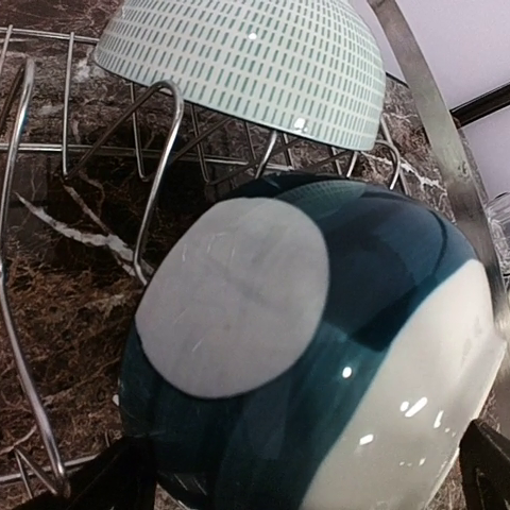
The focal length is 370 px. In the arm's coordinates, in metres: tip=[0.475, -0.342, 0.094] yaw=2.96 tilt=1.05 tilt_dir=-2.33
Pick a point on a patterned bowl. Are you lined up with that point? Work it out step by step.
Patterned bowl: pixel (315, 350)
Where the gripper would land if lowered straight down: (190, 429)
Error right in the picture ~ -0.035 m, ignoring height (the point only appears right of the landing spot because of the viewpoint)
Error up in the picture ~ 0.021 m
Picture right, in the arm's axes = (cos(yaw), sin(yaw)) = (cos(2.96), sin(2.96)) = (-0.984, 0.181)
Picture up, in the arm's axes = (-sin(yaw), cos(yaw)) = (-0.181, -0.984)
Move = error right * picture right + error up * picture up = -0.035 * (-0.984, 0.181) + 0.021 * (-0.181, -0.984) = (0.031, -0.027) m
Target = tip + move = (0.475, -0.342) + (0.031, -0.027) = (0.506, -0.369) m
Length of the move = sqrt(0.031**2 + (-0.027)**2) = 0.041 m
Lined up (within 0.02 m)? 0.041 >= 0.02, so no
